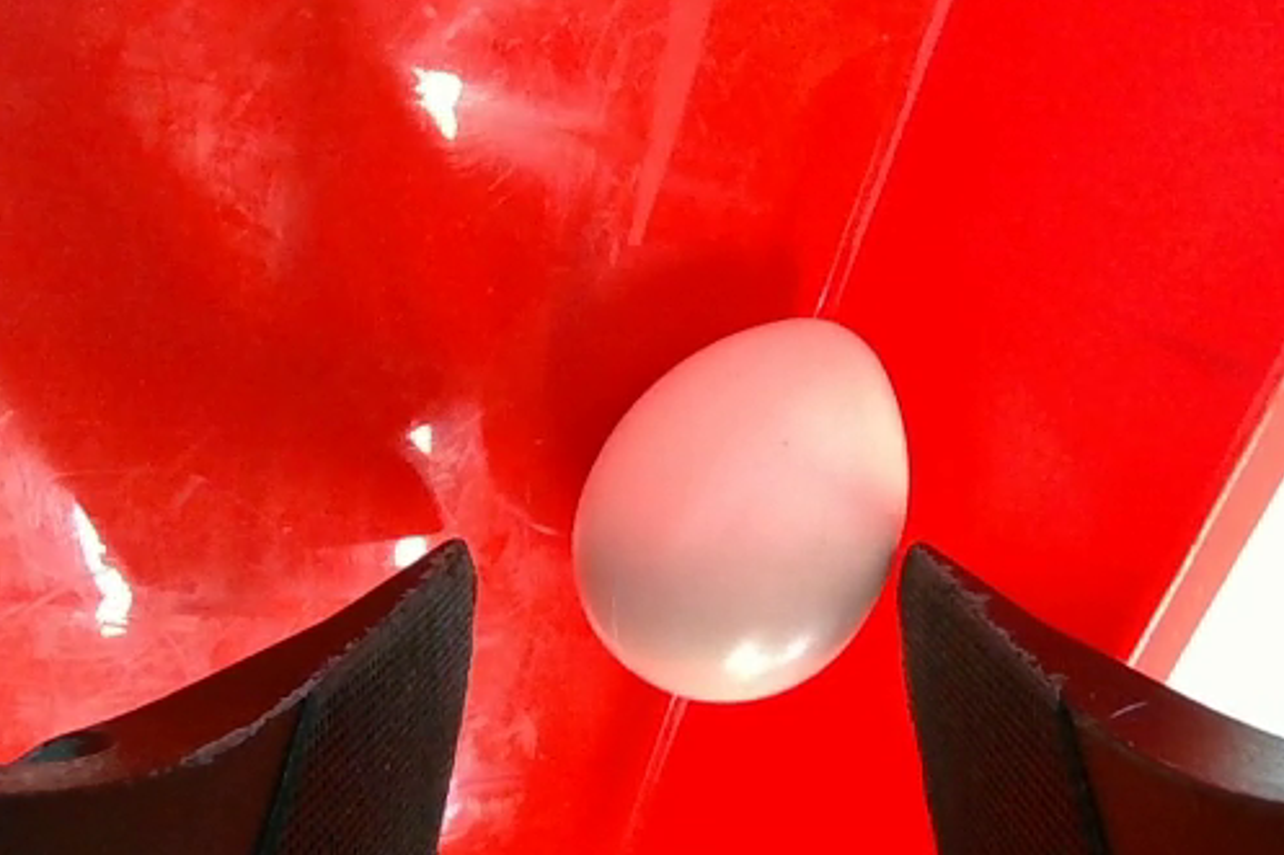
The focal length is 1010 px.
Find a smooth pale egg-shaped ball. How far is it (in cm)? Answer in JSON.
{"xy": [740, 512], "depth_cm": 14.2}
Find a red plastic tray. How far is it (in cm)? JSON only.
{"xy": [293, 207], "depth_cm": 12.9}
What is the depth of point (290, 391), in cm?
13.9
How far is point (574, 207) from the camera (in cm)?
14.7
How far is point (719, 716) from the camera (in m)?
0.199
